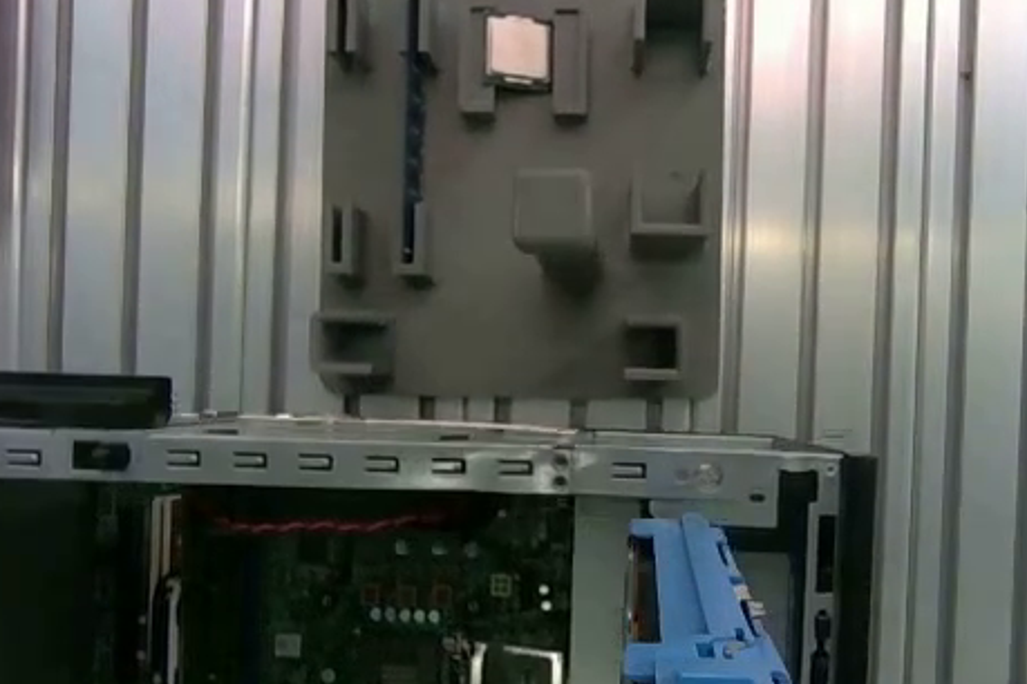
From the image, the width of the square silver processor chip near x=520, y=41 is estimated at 3.2 cm.
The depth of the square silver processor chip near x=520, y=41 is 45.0 cm.
